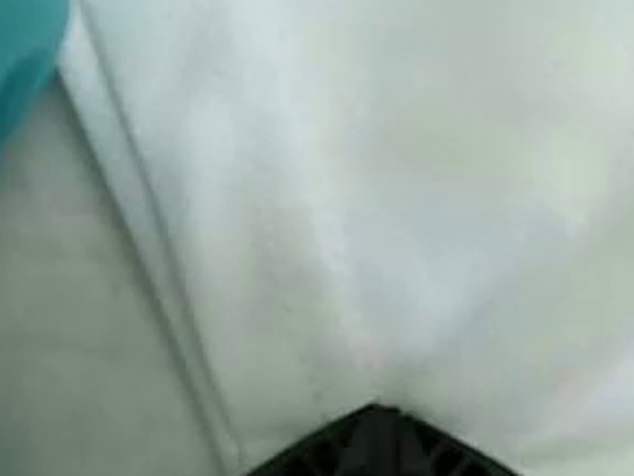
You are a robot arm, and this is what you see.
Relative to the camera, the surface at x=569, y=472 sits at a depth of 122 mm.
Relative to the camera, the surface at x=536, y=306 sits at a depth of 117 mm.
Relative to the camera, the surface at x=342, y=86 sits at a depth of 116 mm.
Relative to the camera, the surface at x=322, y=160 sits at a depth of 118 mm.
